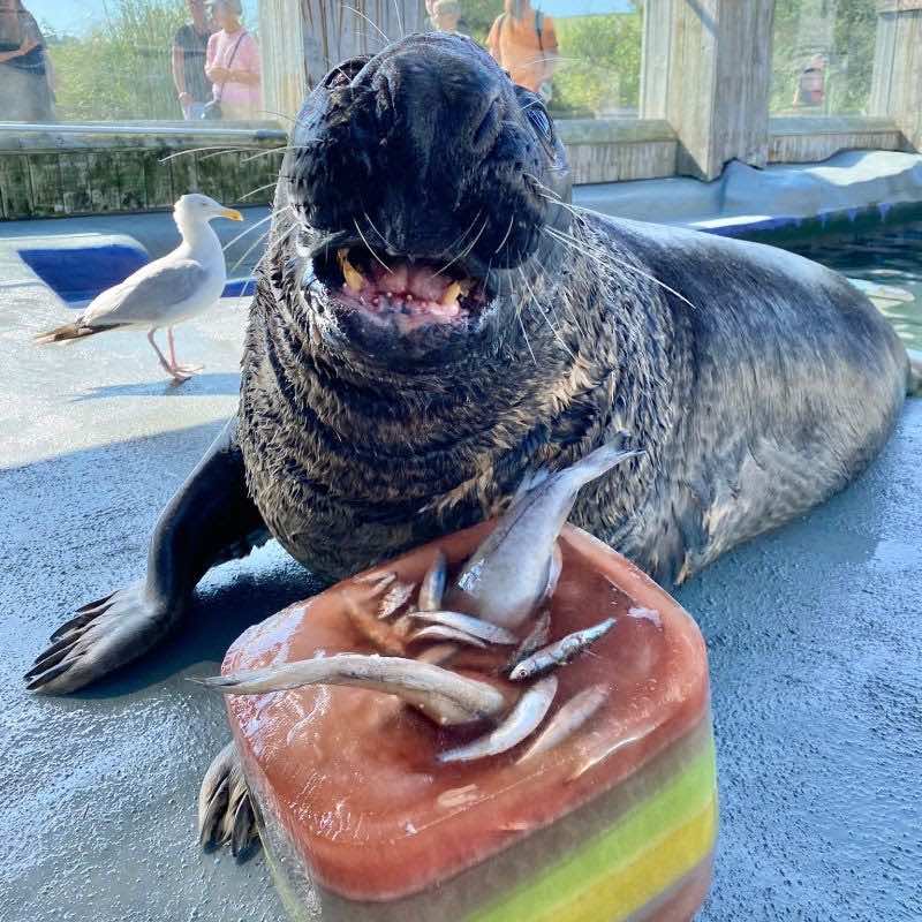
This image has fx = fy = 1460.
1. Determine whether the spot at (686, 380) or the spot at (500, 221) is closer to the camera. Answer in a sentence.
The spot at (500, 221) is closest.
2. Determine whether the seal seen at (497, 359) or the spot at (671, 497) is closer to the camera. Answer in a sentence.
The seal seen at (497, 359) is closest.
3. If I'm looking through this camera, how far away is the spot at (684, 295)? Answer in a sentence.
It's 2.95 meters away.
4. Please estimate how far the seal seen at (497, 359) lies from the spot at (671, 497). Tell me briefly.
~0.63 meters
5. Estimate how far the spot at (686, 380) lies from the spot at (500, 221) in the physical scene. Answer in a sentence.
I'd say 0.94 meters.
